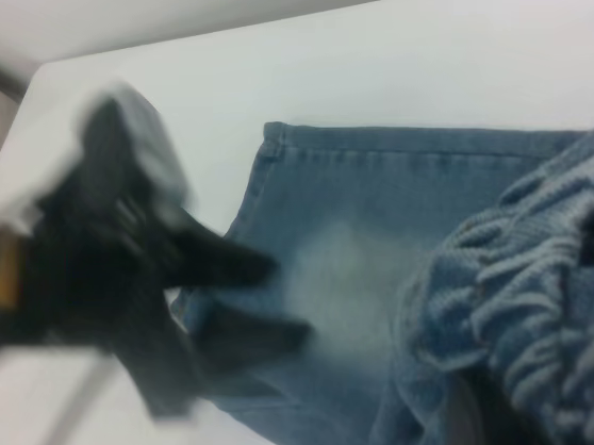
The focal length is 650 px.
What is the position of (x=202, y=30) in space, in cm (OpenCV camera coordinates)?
(-10.8, -22.0, 74.6)

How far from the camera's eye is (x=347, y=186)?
45.9 cm

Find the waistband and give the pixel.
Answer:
[537, 296]

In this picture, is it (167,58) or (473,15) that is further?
(167,58)

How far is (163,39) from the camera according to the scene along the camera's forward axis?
2.614 feet

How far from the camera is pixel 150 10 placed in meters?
0.740

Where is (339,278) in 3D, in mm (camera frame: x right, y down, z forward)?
(27, 37, 422)

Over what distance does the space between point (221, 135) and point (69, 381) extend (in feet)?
0.932

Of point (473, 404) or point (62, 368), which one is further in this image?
point (62, 368)

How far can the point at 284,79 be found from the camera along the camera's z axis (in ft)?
1.909

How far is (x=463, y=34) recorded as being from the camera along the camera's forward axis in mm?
463

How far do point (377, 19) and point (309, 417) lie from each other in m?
0.317

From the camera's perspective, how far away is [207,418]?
488 mm

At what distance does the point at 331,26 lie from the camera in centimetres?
56.5

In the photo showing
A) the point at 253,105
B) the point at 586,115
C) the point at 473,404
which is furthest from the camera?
the point at 253,105

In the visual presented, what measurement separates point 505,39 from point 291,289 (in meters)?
0.217

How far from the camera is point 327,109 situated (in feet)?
1.737

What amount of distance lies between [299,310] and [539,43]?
0.227 meters
